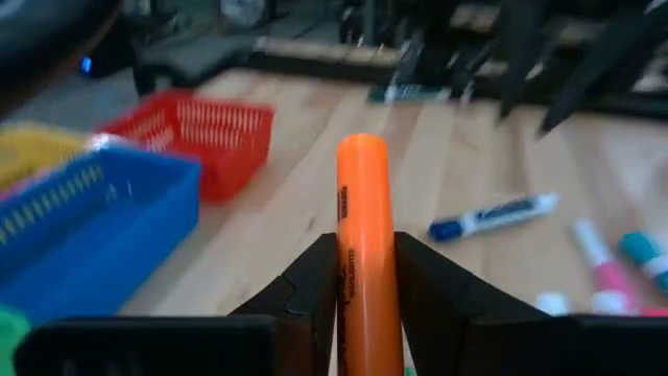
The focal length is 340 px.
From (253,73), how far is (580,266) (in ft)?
1.80

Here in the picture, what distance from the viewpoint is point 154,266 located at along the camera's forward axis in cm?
26.0

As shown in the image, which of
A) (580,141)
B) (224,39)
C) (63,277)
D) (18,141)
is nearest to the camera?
(63,277)

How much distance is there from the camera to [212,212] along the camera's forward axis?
0.32 m

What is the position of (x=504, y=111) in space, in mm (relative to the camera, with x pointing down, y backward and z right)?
(-52, -218, 109)

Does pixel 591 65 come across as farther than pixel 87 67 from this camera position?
No

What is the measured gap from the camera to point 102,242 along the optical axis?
0.28 m

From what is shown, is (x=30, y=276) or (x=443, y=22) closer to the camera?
(x=30, y=276)

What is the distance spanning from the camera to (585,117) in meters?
0.46

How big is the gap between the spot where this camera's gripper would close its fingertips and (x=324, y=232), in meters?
0.19

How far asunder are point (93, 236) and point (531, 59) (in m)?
0.37

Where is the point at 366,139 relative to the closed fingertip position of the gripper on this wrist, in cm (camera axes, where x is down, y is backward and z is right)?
(-3.6, -0.3, 0.0)

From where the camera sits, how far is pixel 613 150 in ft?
1.28

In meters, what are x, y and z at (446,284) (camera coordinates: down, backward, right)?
(0.019, -0.070, 0.023)

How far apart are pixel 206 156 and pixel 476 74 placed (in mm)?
400

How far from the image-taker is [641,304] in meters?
0.23

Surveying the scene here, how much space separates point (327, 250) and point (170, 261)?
0.23 meters

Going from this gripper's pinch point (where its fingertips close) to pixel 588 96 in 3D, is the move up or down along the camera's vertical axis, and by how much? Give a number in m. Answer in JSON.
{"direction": "up", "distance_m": 0.077}

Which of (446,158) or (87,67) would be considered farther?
(87,67)

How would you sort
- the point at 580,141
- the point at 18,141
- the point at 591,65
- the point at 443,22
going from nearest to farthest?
the point at 591,65 < the point at 18,141 < the point at 580,141 < the point at 443,22

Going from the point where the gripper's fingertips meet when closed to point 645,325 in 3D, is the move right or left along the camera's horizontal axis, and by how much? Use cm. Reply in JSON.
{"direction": "right", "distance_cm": 2.3}

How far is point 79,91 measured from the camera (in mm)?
2685

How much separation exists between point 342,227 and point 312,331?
4.5cm

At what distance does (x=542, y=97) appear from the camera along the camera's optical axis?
46.9 cm

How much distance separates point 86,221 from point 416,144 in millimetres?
346

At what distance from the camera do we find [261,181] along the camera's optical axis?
353mm

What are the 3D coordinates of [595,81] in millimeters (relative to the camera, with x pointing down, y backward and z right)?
(-67, -205, 159)
